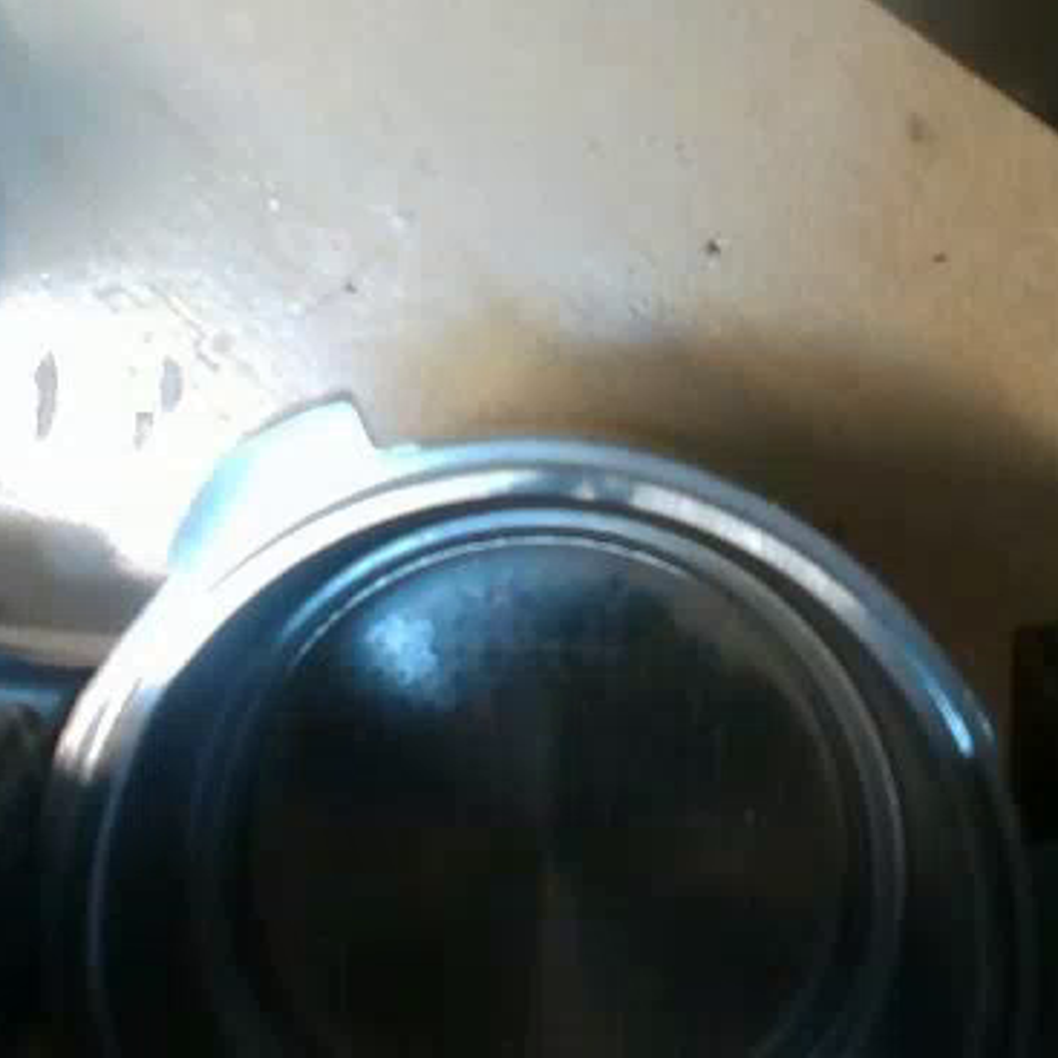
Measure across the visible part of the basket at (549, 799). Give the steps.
Actual span: about 5.5 cm
Edge pixels: (65, 727), (990, 730)
Span in pixels = sqrt((990 - 65)^2 + (730 - 727)^2) = 925 px
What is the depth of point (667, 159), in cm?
13.9
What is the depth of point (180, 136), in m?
0.145
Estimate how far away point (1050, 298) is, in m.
0.136
